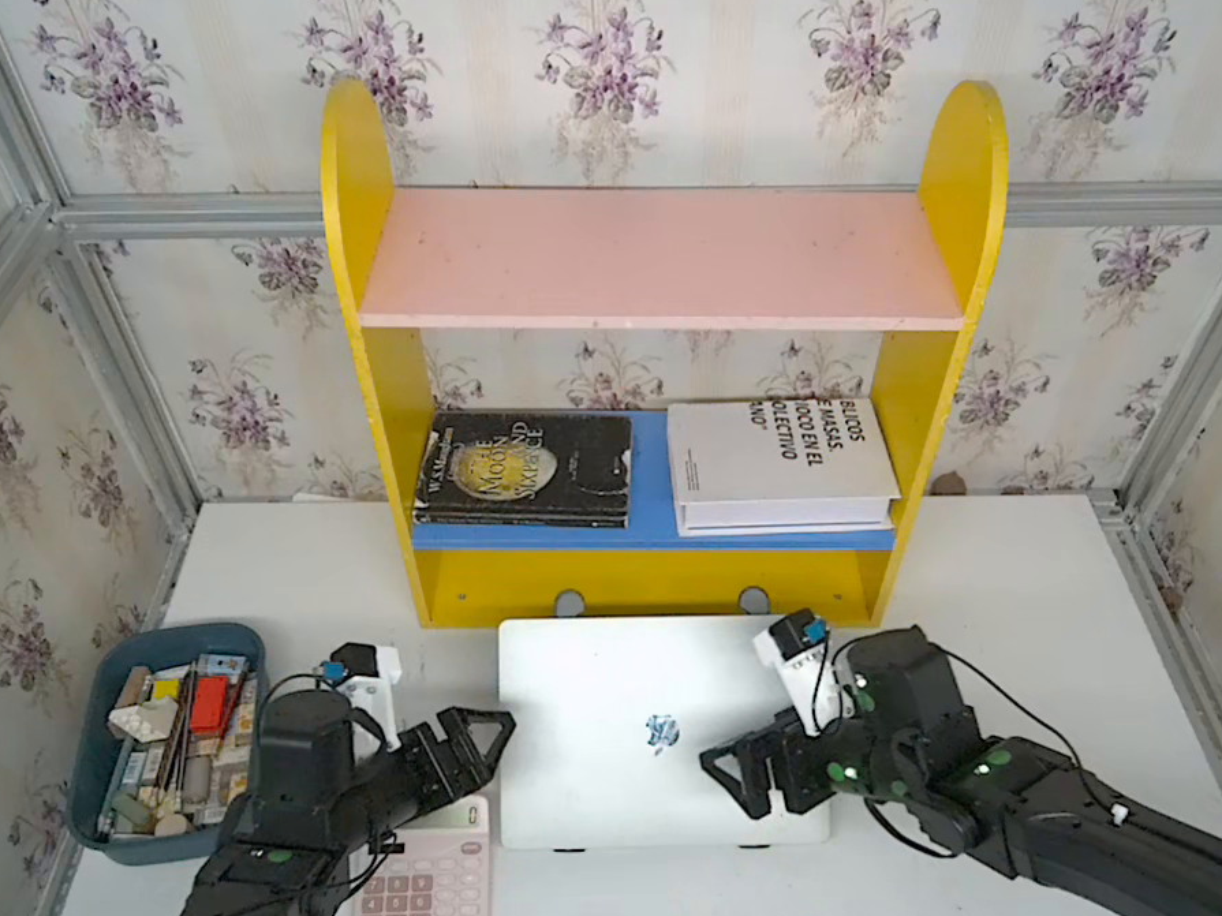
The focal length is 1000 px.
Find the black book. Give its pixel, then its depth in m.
(481, 467), 1.042 m
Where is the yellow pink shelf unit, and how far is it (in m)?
(617, 397), 1.175 m
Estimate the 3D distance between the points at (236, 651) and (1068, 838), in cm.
82.4
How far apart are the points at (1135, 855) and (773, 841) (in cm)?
43.1
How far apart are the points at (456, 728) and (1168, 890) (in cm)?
48.3
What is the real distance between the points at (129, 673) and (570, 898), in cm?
50.6
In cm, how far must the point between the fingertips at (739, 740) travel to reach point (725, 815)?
7.8
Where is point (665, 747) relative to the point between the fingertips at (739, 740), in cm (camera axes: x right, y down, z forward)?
-6.1, 1.6, 6.2
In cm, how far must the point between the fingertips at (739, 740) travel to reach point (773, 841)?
13.8
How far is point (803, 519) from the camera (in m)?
1.008
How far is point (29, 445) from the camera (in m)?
0.948
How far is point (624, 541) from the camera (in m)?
0.994
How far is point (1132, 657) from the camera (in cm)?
109.6
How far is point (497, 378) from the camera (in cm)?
115.5
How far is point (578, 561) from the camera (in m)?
1.158
